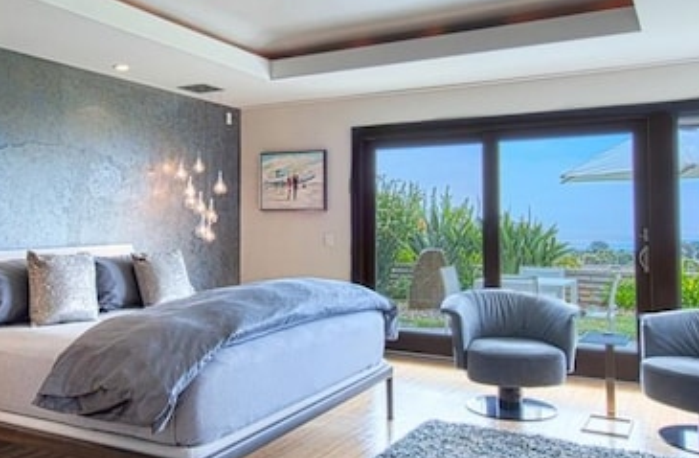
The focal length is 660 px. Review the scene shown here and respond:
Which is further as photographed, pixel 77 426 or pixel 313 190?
pixel 313 190

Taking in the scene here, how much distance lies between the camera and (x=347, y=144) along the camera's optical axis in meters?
6.73

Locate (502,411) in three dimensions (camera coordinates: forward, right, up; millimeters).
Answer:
(4620, 1005, -1225)

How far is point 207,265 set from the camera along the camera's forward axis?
21.8ft

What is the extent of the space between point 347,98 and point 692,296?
341cm

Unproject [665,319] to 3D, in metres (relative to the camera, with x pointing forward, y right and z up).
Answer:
(4.46, 1.94, -0.57)

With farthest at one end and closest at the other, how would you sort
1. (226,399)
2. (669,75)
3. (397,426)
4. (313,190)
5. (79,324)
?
(313,190)
(669,75)
(397,426)
(79,324)
(226,399)

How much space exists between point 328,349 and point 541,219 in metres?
3.05

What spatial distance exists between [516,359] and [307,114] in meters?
3.56

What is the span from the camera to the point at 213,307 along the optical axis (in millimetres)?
3041

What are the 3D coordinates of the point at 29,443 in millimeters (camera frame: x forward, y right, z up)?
(2866, -1476, -994)

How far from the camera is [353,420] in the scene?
4392mm

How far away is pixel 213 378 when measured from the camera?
269 centimetres

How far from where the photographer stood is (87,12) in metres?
3.83

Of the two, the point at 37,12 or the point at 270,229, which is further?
the point at 270,229

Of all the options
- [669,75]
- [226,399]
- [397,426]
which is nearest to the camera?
[226,399]

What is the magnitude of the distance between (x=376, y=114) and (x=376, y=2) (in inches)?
79.9

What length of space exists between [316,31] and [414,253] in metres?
2.42

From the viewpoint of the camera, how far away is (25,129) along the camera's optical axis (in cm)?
458

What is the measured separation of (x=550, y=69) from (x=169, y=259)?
11.2 ft

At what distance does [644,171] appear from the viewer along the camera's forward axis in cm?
572

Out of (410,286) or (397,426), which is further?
(410,286)

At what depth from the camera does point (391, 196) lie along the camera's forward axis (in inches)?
264
